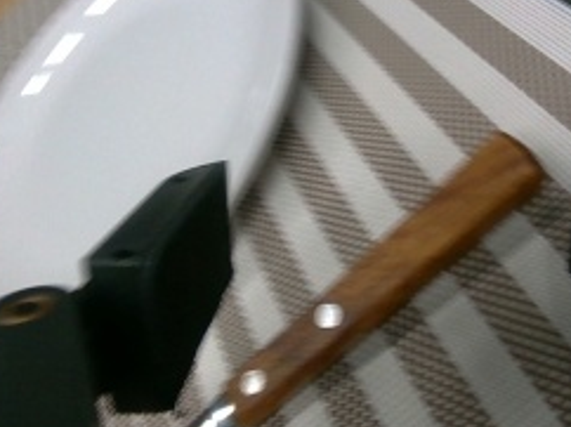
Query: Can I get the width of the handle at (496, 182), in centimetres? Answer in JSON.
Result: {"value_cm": 1.4}
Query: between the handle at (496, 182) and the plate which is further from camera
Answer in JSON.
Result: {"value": "plate"}
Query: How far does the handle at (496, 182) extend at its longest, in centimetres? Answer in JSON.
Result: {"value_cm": 10.0}
